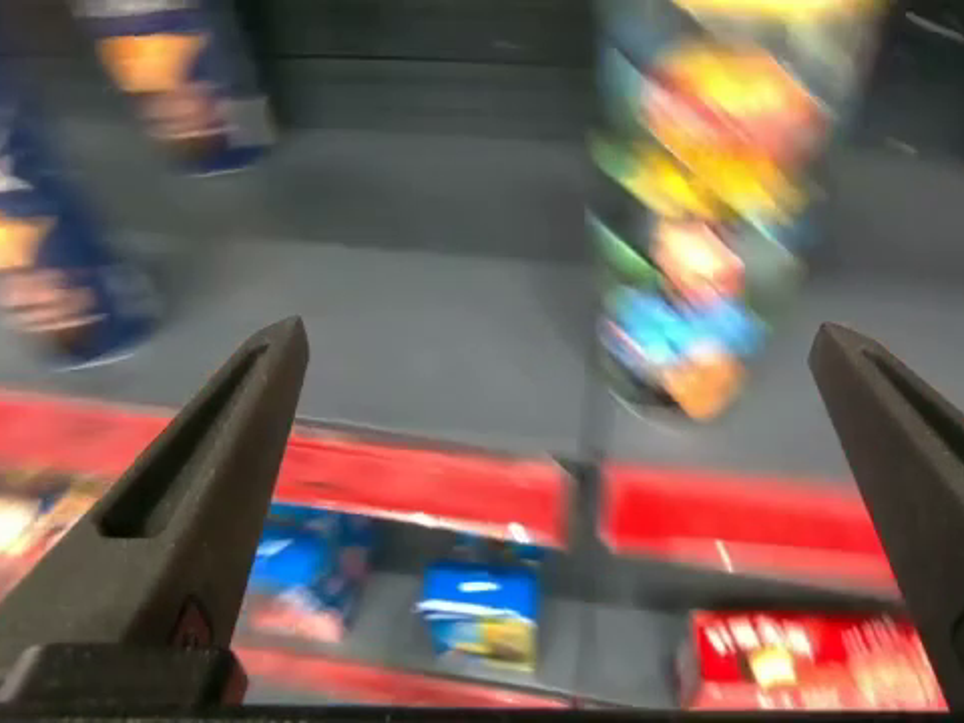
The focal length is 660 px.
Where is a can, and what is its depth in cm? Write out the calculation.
Position in the image: (169, 43)
Opposite edges: (130, 95), (245, 52)
Apparent size = sqrt((245 - 130)^2 + (95 - 52)^2) = 123 px
Real size: about 8.1 cm
Distance = focal length * real size / apparent size = 660 * 8.1 / 123 = 43.5 cm
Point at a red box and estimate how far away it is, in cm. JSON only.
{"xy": [764, 661], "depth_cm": 52.6}
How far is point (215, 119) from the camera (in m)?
0.47
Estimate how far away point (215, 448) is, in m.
0.09
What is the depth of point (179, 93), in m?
0.45
